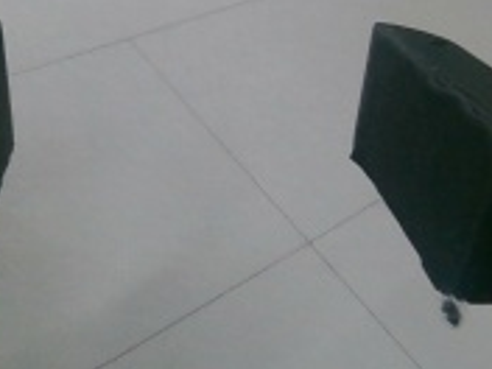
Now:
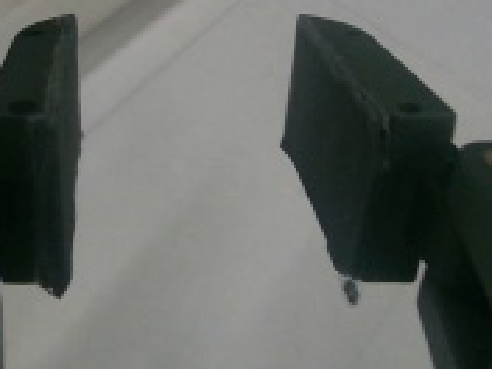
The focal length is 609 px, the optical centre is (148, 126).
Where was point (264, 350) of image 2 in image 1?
out of view
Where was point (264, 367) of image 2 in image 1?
out of view
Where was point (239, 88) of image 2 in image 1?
out of view
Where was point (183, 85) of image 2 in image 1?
out of view
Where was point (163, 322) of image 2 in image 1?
out of view
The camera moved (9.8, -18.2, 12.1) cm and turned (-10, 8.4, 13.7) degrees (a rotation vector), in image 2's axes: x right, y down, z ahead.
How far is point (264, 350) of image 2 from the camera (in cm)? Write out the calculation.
Match in image 1: out of view, so can't triangulate
Depth ≈ 14.8 cm
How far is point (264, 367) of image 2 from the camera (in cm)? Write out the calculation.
Match in image 1: out of view, so can't triangulate
Depth ≈ 14.5 cm
